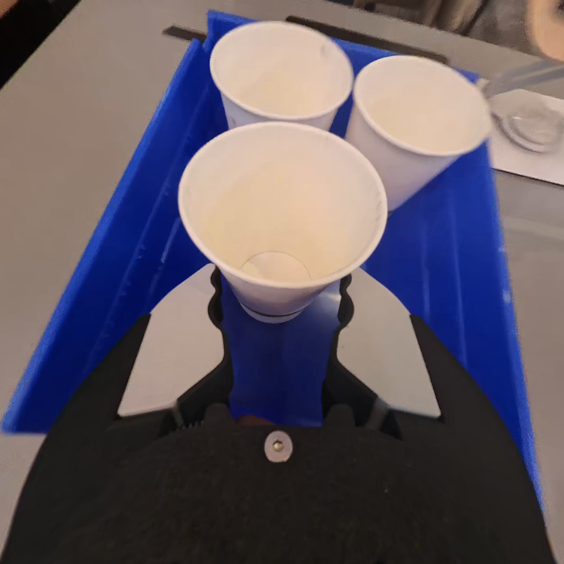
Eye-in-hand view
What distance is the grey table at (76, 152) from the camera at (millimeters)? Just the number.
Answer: 247
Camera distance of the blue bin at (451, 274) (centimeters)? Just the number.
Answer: 16.0
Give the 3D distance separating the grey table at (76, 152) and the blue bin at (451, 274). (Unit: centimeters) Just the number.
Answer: 36.4
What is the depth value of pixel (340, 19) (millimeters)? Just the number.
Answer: 368
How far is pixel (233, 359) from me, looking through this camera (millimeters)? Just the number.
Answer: 197
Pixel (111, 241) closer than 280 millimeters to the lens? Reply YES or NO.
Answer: YES
